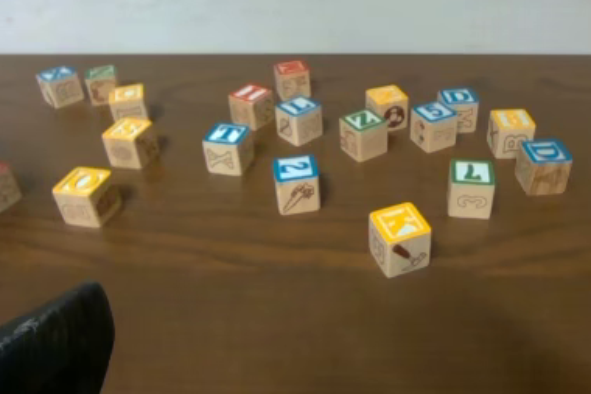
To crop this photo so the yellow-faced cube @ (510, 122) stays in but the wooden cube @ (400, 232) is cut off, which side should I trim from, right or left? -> left
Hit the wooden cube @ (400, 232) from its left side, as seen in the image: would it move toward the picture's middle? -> no
